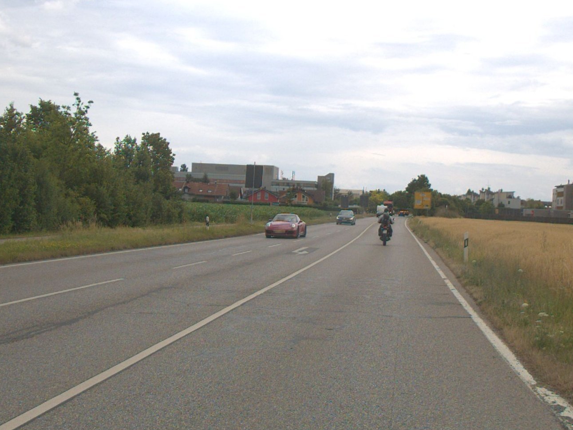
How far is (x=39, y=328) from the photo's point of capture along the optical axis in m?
8.55

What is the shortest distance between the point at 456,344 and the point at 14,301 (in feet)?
21.3

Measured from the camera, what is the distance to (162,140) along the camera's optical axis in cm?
5484

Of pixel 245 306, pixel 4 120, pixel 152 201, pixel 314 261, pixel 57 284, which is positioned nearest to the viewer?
pixel 245 306

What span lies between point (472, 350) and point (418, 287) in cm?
674

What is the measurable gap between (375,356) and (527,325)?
2680 mm

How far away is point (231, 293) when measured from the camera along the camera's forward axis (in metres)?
12.6

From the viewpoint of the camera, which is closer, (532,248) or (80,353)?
(80,353)

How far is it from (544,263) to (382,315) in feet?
24.4

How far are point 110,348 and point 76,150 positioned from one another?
1376 inches

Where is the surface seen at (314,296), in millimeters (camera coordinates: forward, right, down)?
(12617, 483, 1364)

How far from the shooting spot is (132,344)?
25.6 feet

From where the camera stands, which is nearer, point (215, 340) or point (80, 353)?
point (80, 353)

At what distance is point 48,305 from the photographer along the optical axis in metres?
10.5

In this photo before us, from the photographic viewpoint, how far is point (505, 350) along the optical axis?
27.0 feet

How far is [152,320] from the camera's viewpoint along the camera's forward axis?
372 inches

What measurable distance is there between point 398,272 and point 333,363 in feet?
38.2

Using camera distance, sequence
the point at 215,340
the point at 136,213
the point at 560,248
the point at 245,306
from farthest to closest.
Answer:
the point at 136,213 > the point at 560,248 > the point at 245,306 > the point at 215,340

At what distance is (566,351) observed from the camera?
303 inches

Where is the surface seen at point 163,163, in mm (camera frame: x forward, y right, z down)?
(55194, -9546, -3794)

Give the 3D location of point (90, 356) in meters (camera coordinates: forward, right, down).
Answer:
(7.08, -1.94, 1.34)

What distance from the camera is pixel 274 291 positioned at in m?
13.2
